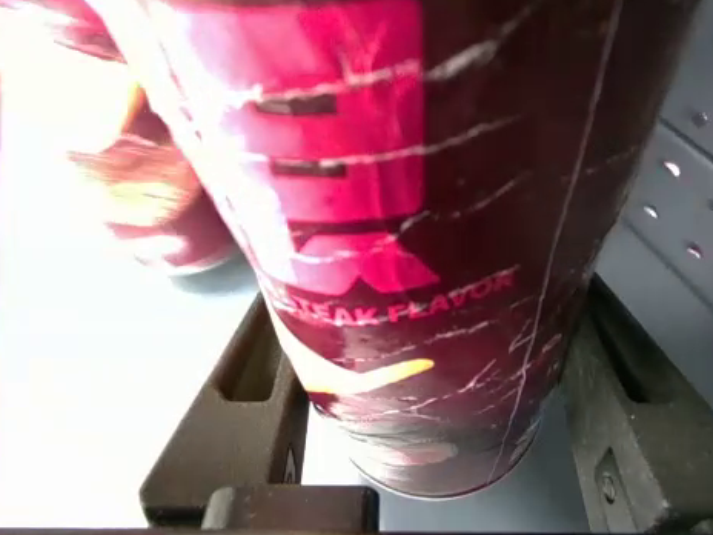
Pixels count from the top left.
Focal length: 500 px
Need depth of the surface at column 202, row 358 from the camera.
Approximately 8.9 in

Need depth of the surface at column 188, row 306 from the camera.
Approximately 9.5 in

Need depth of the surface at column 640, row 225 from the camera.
Approximately 8.6 in

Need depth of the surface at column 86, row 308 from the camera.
Approximately 9.9 in

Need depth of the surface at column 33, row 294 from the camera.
Approximately 10.3 in

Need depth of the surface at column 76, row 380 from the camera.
Approximately 9.1 in

